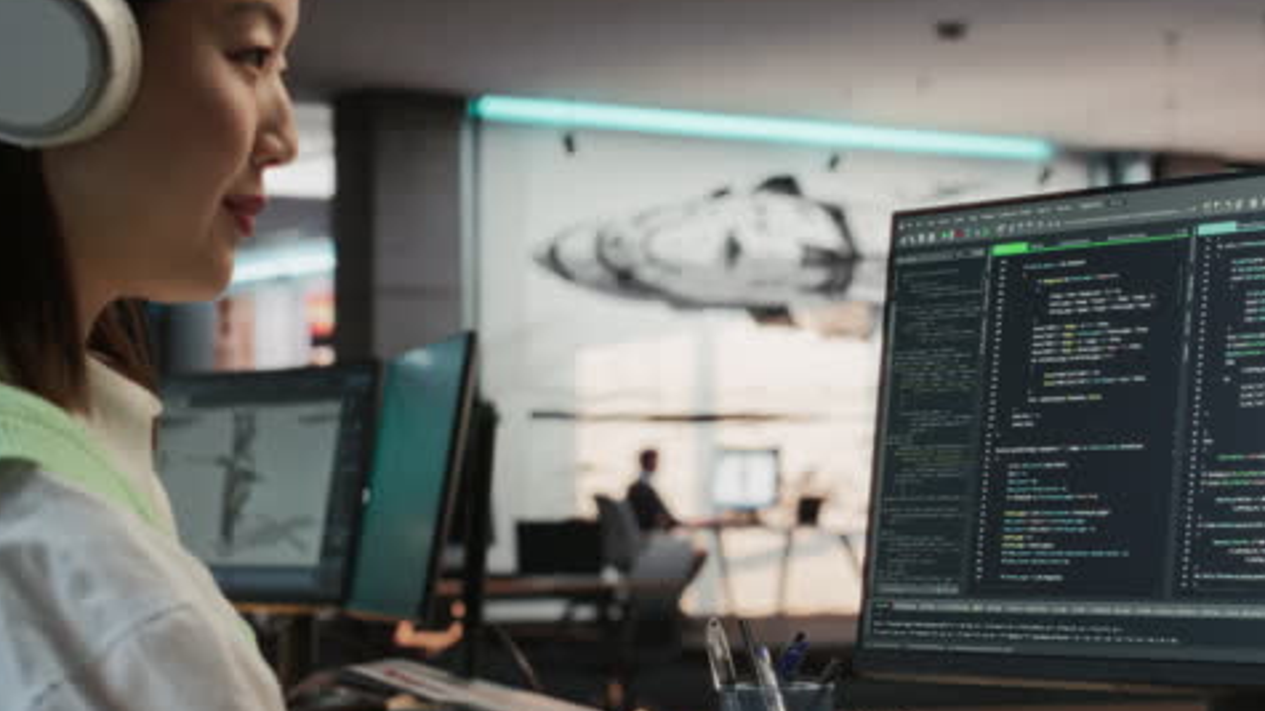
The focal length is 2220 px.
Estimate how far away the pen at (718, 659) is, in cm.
189.6
